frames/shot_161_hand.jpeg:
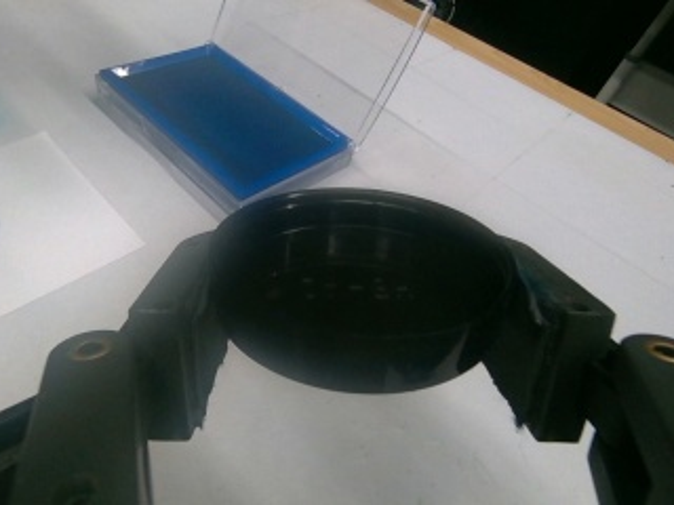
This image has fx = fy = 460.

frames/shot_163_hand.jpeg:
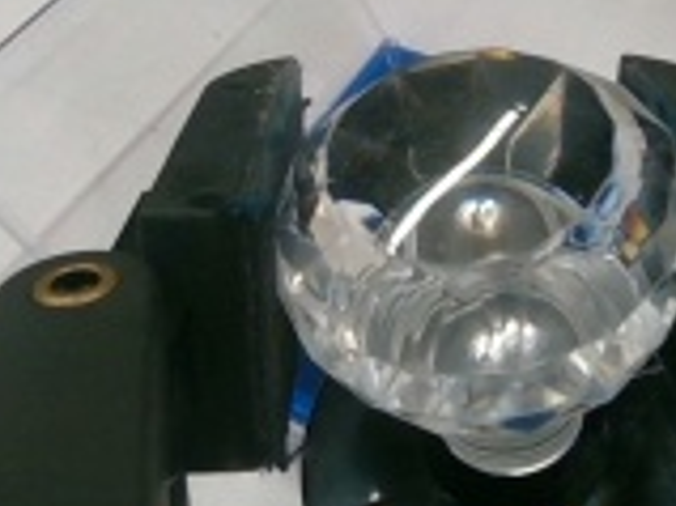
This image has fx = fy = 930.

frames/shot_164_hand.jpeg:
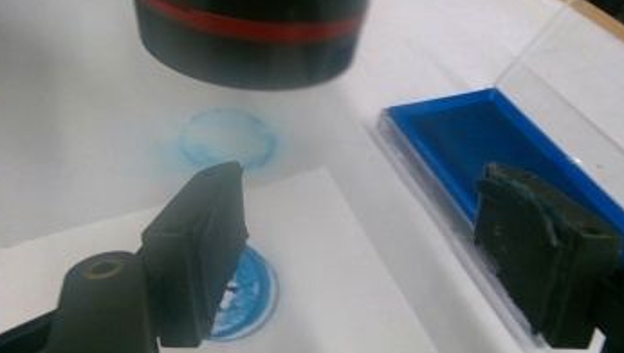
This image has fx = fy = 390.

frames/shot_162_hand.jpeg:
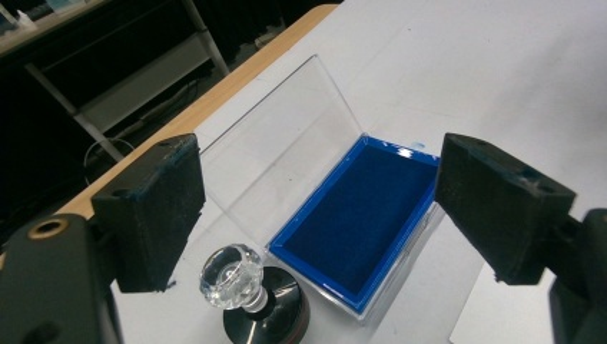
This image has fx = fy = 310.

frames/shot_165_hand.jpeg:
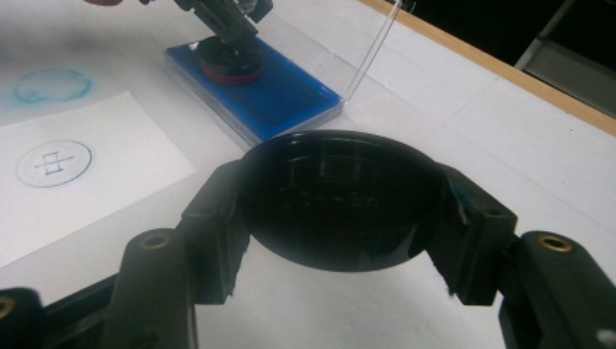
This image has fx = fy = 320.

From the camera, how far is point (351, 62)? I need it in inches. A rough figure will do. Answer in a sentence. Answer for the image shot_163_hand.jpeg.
I'd say 13 inches.

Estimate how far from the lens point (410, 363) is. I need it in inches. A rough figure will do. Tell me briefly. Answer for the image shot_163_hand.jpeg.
3 inches from the camera.

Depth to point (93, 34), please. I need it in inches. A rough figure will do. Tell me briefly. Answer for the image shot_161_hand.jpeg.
About 12 inches.

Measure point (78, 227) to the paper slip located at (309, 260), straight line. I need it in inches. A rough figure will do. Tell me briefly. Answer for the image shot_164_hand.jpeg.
Estimated: 4 inches.

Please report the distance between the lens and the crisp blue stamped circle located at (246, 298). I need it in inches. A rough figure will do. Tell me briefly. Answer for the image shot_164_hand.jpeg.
Roughly 6 inches from the viewpoint.

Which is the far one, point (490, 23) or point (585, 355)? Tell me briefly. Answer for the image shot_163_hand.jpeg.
Point (490, 23), by depth.

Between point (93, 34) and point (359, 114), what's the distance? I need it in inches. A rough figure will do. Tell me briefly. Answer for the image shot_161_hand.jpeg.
Looks like 8 inches.

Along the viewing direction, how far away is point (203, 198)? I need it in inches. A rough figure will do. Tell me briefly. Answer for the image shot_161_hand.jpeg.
About 9 inches.

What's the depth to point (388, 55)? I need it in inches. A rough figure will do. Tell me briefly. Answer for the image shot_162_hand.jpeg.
Maybe 15 inches.

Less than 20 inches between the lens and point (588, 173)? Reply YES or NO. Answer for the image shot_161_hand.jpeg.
YES.

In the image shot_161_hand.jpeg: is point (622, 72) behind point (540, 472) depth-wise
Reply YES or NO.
YES.

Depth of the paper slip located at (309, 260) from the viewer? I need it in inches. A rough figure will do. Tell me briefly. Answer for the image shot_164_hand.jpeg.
7 inches from the camera.

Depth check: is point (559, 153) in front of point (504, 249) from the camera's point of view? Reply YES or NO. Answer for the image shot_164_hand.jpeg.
NO.

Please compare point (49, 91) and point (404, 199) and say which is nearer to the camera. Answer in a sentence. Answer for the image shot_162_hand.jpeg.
It looks like point (404, 199) is nearer.

